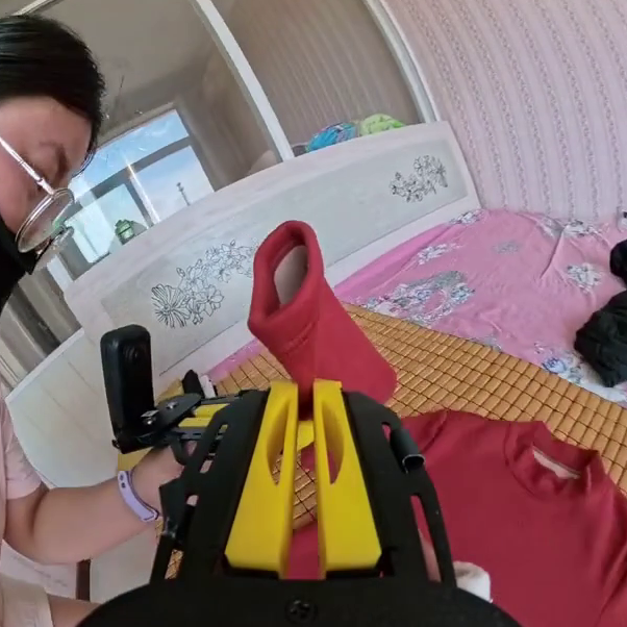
What distance separates the point at (69, 437) from the point at (526, 554) in inches?

63.8 inches

i need the depth for the point at (535, 485)
(in inches)

11.7 inches

how far the point at (367, 181) from the point at (486, 187)
(in inches)

26.7 inches

Which is at less depth: the point at (532, 243) or the point at (526, 554)?

the point at (526, 554)

Tell me the distance between the camera and the point at (486, 187). (in inches)

51.9 inches

